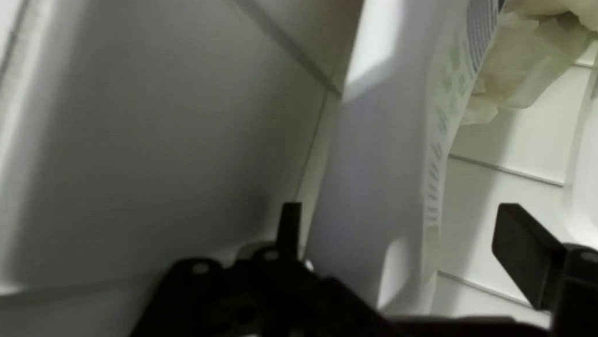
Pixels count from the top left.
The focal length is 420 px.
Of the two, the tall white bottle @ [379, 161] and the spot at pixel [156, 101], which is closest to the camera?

the spot at pixel [156, 101]

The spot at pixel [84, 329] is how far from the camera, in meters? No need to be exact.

0.09m

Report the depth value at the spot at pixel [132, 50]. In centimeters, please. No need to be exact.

8cm

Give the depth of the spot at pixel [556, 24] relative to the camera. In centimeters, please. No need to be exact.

21cm

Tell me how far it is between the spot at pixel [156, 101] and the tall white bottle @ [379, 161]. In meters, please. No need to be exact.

0.06m

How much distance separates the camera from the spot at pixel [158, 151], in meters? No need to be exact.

0.10m

